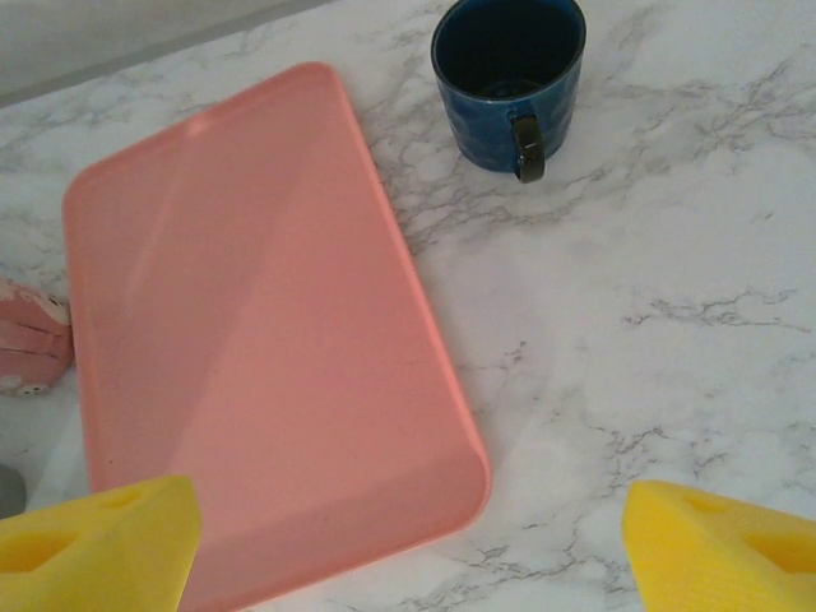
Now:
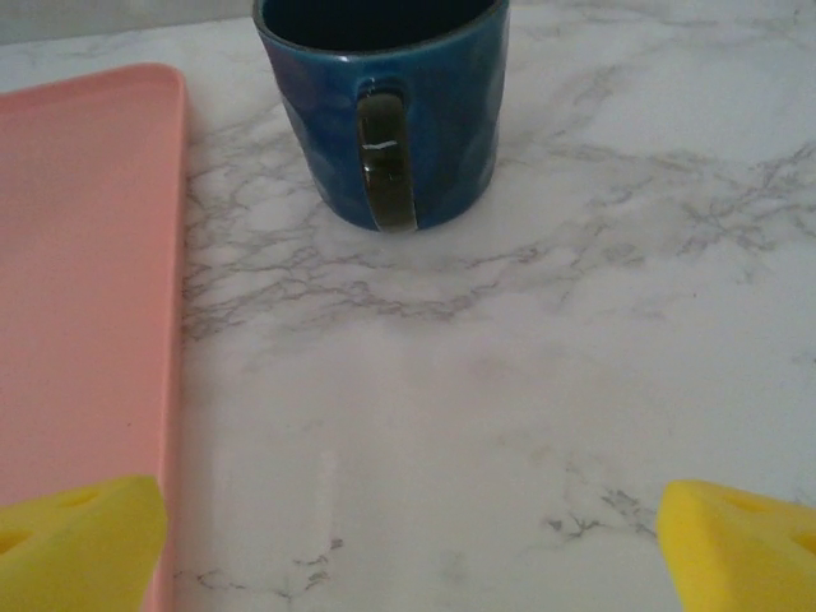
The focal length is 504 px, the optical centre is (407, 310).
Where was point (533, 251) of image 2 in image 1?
[602, 172]
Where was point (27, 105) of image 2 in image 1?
[229, 109]
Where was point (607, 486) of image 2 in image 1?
[653, 298]
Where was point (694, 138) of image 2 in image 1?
[704, 68]
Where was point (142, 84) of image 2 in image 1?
[301, 78]
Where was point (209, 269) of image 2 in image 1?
[405, 211]
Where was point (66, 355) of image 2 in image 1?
[345, 274]
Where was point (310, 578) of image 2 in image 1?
[514, 359]
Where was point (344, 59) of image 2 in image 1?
[498, 102]
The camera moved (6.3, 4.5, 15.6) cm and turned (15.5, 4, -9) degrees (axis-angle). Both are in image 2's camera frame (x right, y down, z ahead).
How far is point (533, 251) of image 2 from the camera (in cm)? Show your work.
Same point in image 1: (602, 172)
Lens distortion: small
Without the rotation = (602, 172) rotated by (-15.5, -4, 9) degrees = (565, 340)
Parallax in y = 340 - 251 = 89 px
Pixels from centre = 340 - 310 = 30 px
Depth = (focal length × move down - pixels from centre × move ahead) / parallax = (504 × 4.5 - 30 × 15.6) / 89 = (2268 - 468) / 89 = 1800 / 89 = 20.2 cm
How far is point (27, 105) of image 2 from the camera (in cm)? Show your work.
Same point in image 1: (229, 109)
Lens distortion: small
Without the rotation = (229, 109) rotated by (-15.5, -4, 9) degrees = (225, 225)
Parallax in x = 225 - 27 = 198 px
Pixels from centre = 225 - 407 = -182 px
Depth = (focal length × move right - pixels from centre × move ahead) / parallax = (504 × 6.3 - (-182) × 15.6) / 198 = (3175.2 - (-2839.2)) / 198 = 6014.4 / 198 = 30.4 cm
